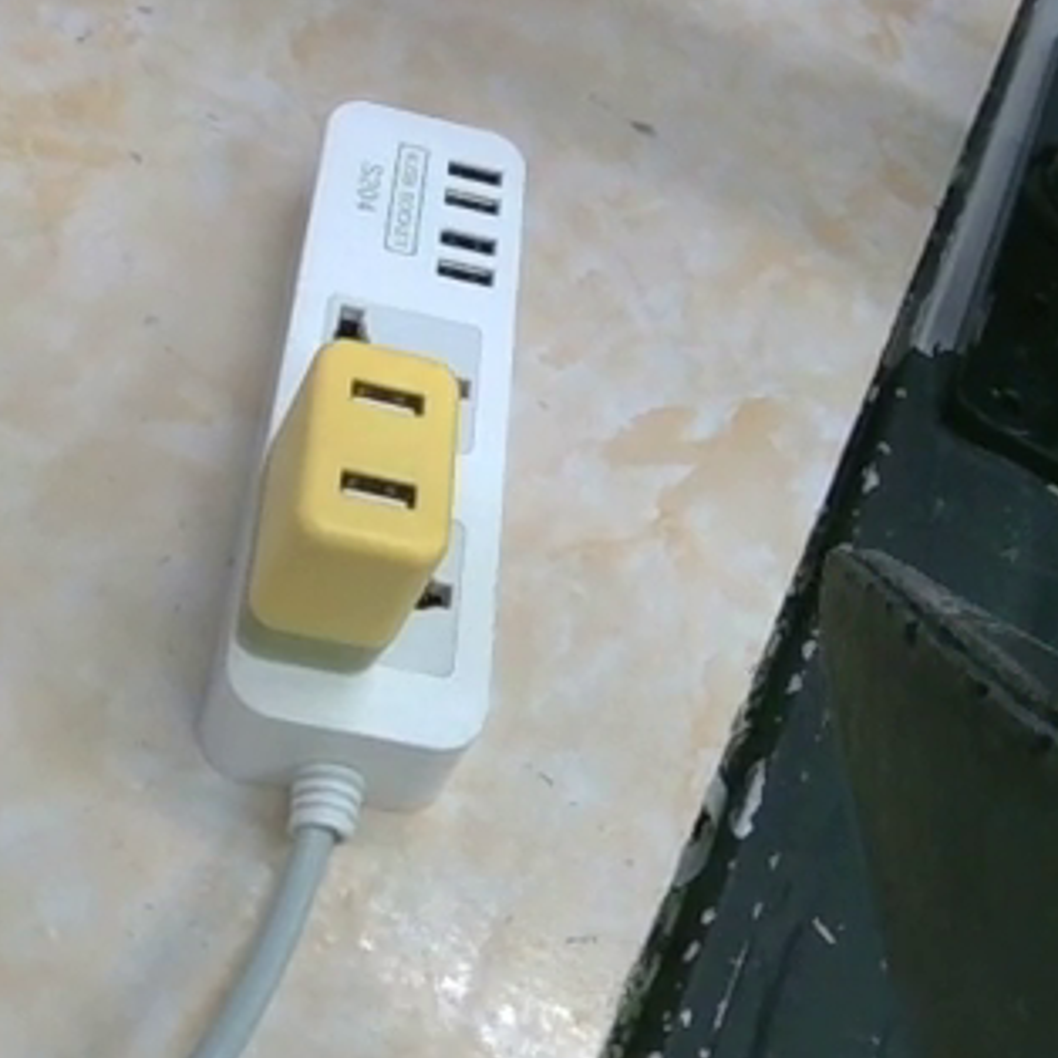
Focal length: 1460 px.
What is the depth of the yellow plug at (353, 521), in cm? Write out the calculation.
Real size ≈ 4.9 cm
Edge pixels: (334, 641), (383, 348)
Size in the image = sqrt((383 - 334)^2 + (641 - 348)^2) = 297 px
Distance = focal length * real size / size in the image = 1460 * 4.9 / 297 = 24.1 cm
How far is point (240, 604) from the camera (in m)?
0.261
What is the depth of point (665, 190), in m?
0.399
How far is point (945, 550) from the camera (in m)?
0.347
